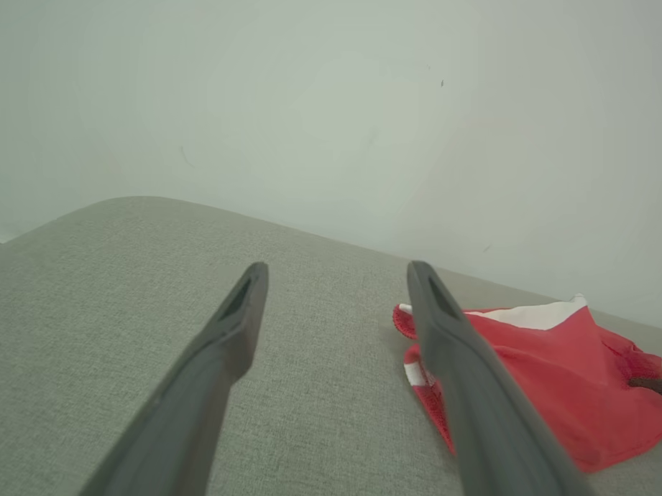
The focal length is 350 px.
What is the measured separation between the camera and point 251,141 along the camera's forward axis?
606 millimetres

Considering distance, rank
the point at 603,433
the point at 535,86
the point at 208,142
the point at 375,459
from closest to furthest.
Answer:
1. the point at 375,459
2. the point at 603,433
3. the point at 535,86
4. the point at 208,142

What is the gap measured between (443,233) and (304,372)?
0.47 meters

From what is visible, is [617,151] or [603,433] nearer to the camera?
[603,433]

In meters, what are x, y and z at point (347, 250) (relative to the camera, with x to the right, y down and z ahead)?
(0.022, 0.003, 0.464)

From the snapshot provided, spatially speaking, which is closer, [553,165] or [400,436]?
[400,436]

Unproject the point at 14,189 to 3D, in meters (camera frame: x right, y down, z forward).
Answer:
(-0.646, -0.121, 0.684)

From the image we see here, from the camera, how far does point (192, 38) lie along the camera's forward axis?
0.55m

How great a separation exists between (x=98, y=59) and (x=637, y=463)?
0.86m

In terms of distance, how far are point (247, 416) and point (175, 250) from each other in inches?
8.36

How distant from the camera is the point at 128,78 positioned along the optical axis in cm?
58.0

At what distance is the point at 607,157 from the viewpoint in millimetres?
562

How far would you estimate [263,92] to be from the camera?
57.3 cm

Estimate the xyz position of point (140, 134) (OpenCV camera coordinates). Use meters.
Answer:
(-0.339, -0.203, 0.616)

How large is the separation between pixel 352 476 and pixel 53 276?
0.30 m

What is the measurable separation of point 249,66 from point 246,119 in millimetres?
81

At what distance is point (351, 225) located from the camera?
0.65 m

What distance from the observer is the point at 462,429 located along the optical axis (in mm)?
67

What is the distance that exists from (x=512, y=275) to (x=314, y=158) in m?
0.44

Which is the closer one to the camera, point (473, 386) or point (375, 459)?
point (473, 386)

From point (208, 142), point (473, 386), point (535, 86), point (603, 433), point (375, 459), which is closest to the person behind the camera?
point (473, 386)

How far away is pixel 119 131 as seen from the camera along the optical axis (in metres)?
0.62

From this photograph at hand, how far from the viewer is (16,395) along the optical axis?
200mm
